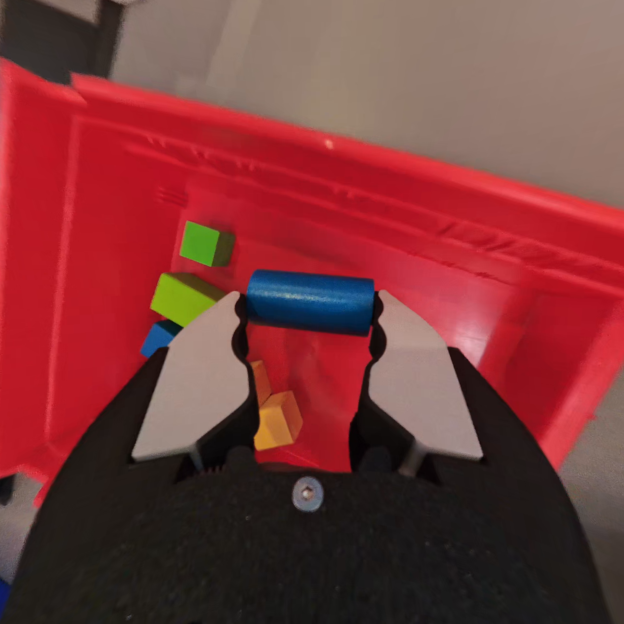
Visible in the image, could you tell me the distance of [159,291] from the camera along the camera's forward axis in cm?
18.9

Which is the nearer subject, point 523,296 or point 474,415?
point 474,415

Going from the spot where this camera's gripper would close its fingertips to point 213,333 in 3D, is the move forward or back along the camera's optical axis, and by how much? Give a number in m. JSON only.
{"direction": "back", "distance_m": 0.048}

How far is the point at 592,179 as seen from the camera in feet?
0.512

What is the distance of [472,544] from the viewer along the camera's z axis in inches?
1.69

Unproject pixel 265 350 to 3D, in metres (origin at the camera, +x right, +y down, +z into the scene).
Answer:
(-0.038, 0.032, 0.214)

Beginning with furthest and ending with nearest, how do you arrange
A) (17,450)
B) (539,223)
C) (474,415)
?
1. (17,450)
2. (539,223)
3. (474,415)

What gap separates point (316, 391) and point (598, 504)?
208 millimetres

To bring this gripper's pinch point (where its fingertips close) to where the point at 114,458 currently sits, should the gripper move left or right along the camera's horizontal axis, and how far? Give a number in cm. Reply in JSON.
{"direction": "left", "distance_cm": 4.3}

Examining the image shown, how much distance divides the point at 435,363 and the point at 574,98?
193 millimetres

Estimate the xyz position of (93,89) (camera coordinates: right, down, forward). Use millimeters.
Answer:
(-83, -84, 99)

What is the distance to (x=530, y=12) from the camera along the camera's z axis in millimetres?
150

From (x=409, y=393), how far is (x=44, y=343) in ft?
0.660

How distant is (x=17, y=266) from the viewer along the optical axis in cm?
13.0

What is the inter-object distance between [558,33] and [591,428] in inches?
9.54

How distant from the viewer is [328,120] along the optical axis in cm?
18.0

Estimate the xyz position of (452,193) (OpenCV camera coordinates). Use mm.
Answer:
(47, -40, 88)

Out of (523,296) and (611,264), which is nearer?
(611,264)

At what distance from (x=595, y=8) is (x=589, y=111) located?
5.2 centimetres

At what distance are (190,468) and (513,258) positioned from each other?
0.153 metres

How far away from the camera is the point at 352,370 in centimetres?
20.1

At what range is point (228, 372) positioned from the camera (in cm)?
8.0

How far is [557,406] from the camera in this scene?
5.24 inches

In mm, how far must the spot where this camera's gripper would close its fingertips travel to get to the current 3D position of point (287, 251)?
67

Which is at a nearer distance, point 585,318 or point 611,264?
point 611,264

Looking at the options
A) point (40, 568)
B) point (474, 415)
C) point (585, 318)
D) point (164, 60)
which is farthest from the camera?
point (164, 60)

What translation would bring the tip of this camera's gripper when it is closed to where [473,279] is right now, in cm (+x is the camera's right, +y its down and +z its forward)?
(10.9, -1.2, 3.1)
